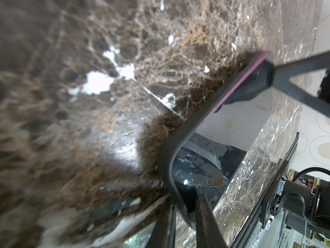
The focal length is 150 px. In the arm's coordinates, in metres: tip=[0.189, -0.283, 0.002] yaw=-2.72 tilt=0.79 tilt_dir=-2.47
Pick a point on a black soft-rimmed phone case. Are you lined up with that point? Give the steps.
Black soft-rimmed phone case: at (166, 151)
Spot straight below the gripper: (182, 204)
Offset right in the picture ≈ -0.008 m
Offset up in the picture ≈ 0.038 m
Picture right, in the arm's axes = (cos(yaw), sin(yaw)) = (cos(-2.72), sin(-2.72)) = (-0.912, -0.409)
Picture up, in the arm's axes = (-sin(yaw), cos(yaw)) = (0.409, -0.912)
Move = offset right × picture right + offset up × picture up = -0.008 × (-0.912, -0.409) + 0.038 × (0.409, -0.912) = (0.023, -0.031) m
Goal = tip + move = (0.189, -0.283) + (0.023, -0.031) = (0.212, -0.314) m
Length of the move = √(0.023² + (-0.031)²) = 0.039 m
Lined up (within 0.02 m)? 0.039 ≥ 0.02, so no
